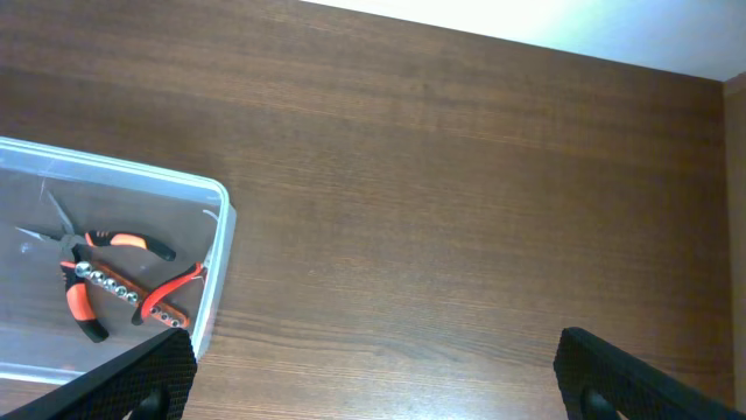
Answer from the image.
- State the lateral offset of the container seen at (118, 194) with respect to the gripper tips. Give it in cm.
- left 28.1 centimetres
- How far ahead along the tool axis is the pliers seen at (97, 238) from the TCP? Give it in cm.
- approx. 27.1 centimetres
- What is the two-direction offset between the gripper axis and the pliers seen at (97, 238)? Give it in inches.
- left 11.3 inches / down 4.7 inches
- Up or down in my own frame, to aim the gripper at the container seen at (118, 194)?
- down
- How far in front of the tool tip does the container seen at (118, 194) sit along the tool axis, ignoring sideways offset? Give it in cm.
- approx. 31.2 centimetres
